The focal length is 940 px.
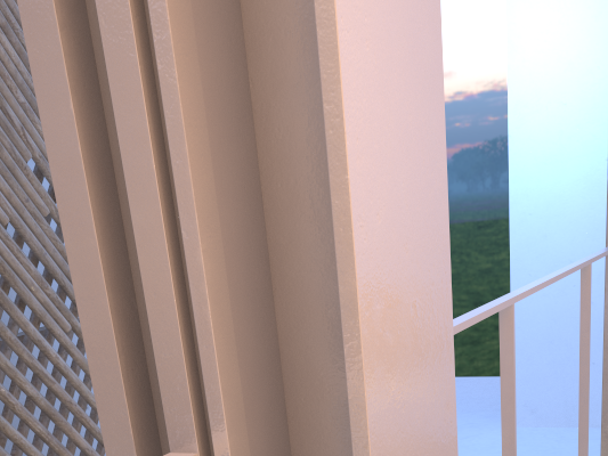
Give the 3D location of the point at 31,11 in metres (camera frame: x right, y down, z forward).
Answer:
(-0.12, -0.09, 0.52)

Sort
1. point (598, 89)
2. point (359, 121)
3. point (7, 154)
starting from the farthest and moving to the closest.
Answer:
point (598, 89), point (7, 154), point (359, 121)

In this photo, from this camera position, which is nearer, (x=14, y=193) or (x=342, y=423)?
(x=342, y=423)

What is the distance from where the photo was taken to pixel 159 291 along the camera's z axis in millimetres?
500

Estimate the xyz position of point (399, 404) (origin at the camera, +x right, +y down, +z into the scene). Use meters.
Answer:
(0.05, 0.09, 0.50)

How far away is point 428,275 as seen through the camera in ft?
1.81

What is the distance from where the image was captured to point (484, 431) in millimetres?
8547

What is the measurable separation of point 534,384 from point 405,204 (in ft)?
27.4

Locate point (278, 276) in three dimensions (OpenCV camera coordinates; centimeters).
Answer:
(-1, 3, 55)

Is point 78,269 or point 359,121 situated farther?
point 78,269

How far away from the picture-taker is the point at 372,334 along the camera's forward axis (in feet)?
1.54

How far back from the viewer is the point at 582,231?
833 centimetres

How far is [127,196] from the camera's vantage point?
53 cm

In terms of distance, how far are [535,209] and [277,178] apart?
8.19 metres

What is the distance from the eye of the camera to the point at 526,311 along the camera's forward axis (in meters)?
8.55

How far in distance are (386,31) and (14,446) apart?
8.49ft

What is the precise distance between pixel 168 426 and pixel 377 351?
0.12m

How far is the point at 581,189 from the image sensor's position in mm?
8331

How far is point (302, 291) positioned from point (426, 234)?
7 cm

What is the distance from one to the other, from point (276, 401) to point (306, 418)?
0.02m

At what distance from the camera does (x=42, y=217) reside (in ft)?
10.0

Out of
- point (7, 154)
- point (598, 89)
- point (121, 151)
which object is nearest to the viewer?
point (121, 151)

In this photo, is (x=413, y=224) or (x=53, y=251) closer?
(x=413, y=224)
